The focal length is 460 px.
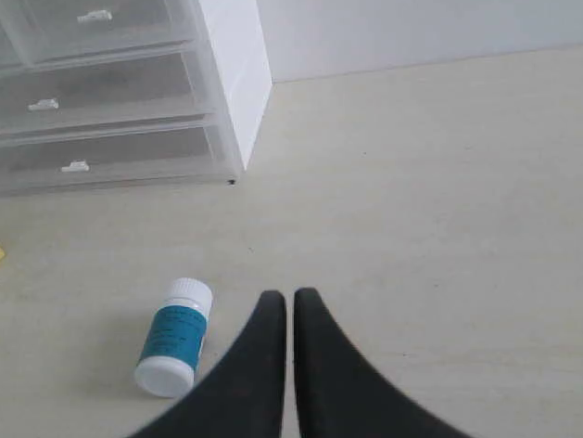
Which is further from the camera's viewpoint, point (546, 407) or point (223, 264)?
point (223, 264)

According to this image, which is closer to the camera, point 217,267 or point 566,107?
point 217,267

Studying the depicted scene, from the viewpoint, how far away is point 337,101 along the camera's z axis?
0.581 m

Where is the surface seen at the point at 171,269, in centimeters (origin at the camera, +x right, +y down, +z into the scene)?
(-10.3, 4.3, 39.2)

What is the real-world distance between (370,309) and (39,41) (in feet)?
1.211

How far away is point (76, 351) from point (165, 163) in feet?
0.682

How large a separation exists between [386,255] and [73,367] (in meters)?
0.243

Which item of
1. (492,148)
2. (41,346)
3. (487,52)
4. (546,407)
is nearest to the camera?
(546,407)

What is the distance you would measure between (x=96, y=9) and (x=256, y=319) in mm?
381

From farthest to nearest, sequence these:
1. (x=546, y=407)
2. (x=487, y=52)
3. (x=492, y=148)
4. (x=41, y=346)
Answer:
(x=487, y=52) → (x=492, y=148) → (x=41, y=346) → (x=546, y=407)

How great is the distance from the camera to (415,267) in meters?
0.346

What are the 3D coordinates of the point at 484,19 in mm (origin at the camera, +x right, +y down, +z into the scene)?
(242, -251, 570)

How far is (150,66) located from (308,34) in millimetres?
270

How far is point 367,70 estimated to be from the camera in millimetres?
632

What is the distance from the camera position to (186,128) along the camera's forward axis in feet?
1.466

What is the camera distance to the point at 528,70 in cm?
55.6

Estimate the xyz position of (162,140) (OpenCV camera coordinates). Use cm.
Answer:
(-13.0, -7.9, 46.0)

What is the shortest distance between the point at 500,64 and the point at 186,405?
0.626 m

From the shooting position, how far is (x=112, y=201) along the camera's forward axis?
489mm

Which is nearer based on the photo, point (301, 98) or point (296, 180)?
point (296, 180)

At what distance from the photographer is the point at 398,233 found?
377mm

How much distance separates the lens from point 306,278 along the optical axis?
35.7 centimetres

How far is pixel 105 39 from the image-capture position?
39.7 centimetres
